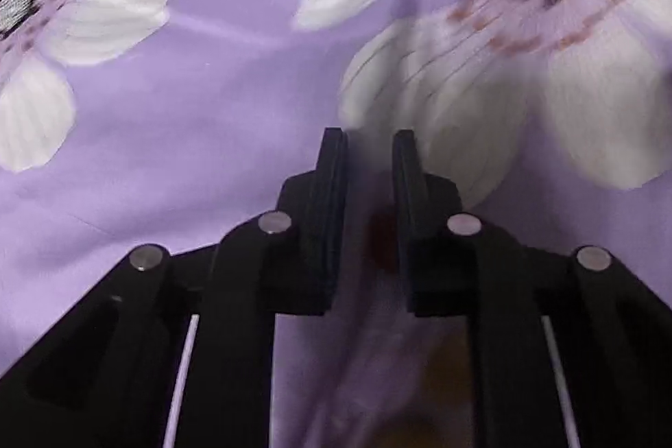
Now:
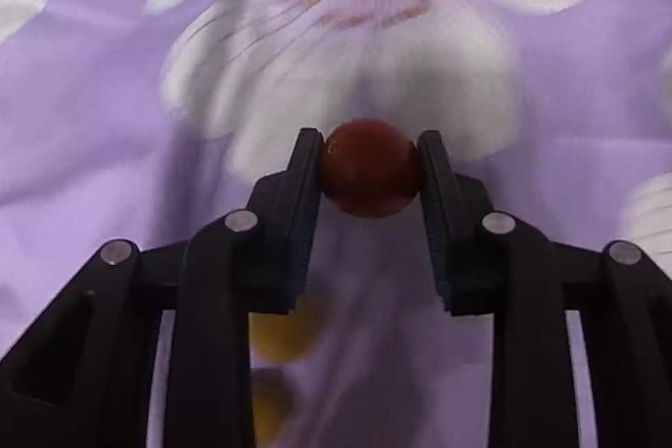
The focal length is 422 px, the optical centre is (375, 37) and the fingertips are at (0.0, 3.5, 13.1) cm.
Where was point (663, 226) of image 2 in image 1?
out of view
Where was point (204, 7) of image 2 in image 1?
[378, 27]
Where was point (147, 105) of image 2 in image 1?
[304, 132]
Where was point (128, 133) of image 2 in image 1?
[279, 160]
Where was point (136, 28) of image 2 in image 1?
[285, 47]
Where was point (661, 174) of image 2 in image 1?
out of view
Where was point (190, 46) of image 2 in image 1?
[368, 69]
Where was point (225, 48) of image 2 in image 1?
[399, 71]
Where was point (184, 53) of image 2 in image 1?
[361, 75]
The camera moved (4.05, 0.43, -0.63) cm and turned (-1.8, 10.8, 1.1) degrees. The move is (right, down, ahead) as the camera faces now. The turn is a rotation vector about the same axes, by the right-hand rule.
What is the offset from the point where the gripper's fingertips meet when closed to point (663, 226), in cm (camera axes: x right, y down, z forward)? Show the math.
Match in image 1: out of view, so can't triangulate
Estimated depth ≈ 15.4 cm
Right of the camera ≈ 14.0 cm
Down from the camera ≈ 9.2 cm
From the fingertips = (right, down, depth) − fingertips = (14.0, 9.2, 15.4) − (0.0, 3.5, 13.1) = (14.0, 5.7, 2.3) cm
Would closing now pinch that exact spot? no
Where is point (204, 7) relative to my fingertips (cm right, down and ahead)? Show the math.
Match in image 1: (378, 27)
Lens distortion: too large to triangulate
Estimated depth ≈ 16.3 cm
Right of the camera ≈ -7.0 cm
Down from the camera ≈ -1.2 cm
From the fingertips = (right, down, depth) − fingertips = (-7.0, -1.2, 16.3) − (0.0, 3.5, 13.1) = (-7.0, -4.7, 3.2) cm
Would closing now pinch that exact spot? no
